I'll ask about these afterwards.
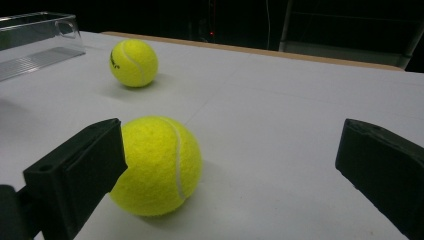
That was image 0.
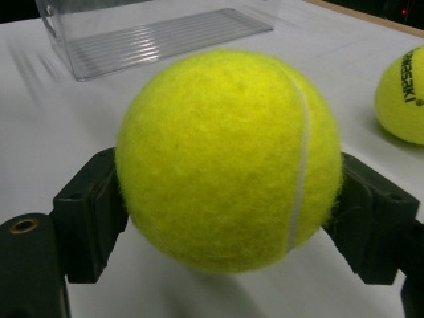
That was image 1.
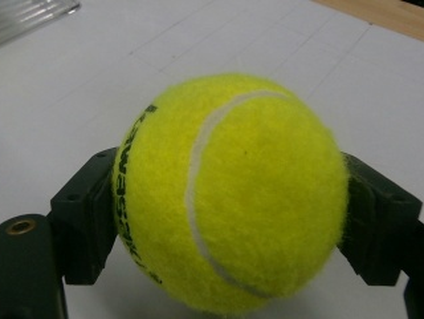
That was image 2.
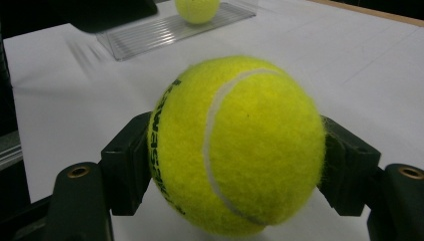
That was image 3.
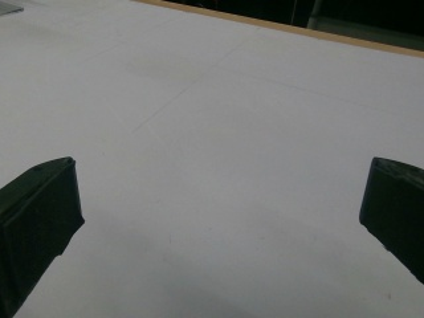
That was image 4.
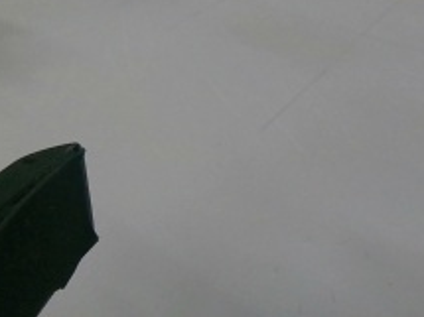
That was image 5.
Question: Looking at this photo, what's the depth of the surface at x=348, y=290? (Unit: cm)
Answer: Approx. 14.8 cm.

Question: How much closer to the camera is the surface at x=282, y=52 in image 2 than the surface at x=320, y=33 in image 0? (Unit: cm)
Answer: 123.4 cm.

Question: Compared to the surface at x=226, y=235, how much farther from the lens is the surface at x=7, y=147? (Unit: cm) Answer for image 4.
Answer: Approx. 3.5 cm.

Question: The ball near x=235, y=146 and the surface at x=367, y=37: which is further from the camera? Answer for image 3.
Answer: The surface at x=367, y=37.

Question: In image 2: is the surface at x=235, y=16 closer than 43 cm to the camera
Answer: Yes.

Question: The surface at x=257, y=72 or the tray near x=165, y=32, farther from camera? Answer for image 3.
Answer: The tray near x=165, y=32.

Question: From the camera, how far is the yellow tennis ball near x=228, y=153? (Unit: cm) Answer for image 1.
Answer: Approx. 5.3 cm.

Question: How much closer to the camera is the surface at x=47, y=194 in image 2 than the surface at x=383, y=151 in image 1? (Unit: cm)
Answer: 6.5 cm.

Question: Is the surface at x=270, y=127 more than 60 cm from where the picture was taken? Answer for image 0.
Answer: No.

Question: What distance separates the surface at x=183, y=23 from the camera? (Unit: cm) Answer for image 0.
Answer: Approx. 140.6 cm.

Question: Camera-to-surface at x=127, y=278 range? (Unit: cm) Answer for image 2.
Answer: Approx. 11.9 cm.

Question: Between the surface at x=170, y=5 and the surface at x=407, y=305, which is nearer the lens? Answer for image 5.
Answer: The surface at x=407, y=305.

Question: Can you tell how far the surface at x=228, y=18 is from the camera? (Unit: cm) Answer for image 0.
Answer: Approx. 169.9 cm.

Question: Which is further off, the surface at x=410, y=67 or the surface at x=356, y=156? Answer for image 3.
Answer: The surface at x=410, y=67.

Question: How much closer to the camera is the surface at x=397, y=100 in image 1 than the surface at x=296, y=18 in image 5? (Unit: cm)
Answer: 12.8 cm.

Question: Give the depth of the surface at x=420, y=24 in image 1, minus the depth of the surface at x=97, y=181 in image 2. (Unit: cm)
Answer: 138.9 cm.

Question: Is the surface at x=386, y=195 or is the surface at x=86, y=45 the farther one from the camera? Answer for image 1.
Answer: The surface at x=86, y=45.

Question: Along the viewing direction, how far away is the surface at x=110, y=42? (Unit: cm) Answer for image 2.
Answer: Approx. 21.0 cm.

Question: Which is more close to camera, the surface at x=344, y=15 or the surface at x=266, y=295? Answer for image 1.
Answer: The surface at x=266, y=295.

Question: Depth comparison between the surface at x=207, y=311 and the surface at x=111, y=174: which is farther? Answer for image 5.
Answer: The surface at x=111, y=174.

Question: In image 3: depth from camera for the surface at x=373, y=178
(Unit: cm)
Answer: Approx. 6.8 cm.

